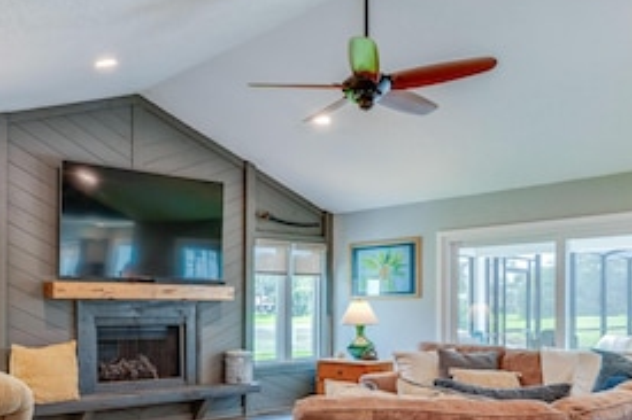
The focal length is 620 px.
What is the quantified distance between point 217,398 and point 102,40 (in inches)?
143

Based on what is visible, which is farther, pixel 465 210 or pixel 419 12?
pixel 465 210

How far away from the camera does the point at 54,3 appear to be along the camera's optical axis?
9.94ft

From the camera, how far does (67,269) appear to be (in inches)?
204

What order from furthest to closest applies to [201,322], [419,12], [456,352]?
[201,322]
[456,352]
[419,12]

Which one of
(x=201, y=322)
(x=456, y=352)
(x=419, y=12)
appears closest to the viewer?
(x=419, y=12)

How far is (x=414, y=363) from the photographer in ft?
17.2

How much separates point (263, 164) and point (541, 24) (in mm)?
3313

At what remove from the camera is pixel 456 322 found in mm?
6837

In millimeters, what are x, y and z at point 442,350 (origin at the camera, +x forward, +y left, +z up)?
(5415, -1020, -1211)

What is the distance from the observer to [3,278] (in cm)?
484

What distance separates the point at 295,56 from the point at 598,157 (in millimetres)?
2727

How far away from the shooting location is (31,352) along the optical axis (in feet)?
15.6

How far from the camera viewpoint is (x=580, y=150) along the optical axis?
19.1 ft

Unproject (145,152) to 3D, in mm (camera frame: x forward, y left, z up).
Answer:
(6108, 1710, 553)

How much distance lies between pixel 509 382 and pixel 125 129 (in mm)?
4016

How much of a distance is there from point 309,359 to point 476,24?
4260mm

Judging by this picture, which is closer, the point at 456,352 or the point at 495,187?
the point at 456,352

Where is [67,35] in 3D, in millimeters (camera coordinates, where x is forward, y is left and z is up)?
(3562, 1441, 991)

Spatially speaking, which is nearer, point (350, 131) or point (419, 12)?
point (419, 12)

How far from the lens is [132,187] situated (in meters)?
5.76

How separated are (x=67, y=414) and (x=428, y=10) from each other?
161 inches

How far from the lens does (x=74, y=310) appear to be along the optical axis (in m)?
5.25
